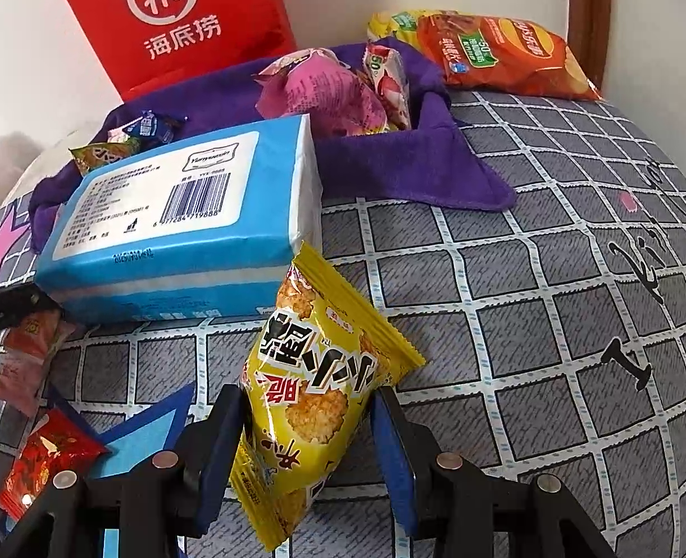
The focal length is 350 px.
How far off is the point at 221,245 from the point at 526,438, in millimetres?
Roughly 139 mm.
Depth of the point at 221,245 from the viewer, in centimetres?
Roughly 12.1 cm from the viewpoint.
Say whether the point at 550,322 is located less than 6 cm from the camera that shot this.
no
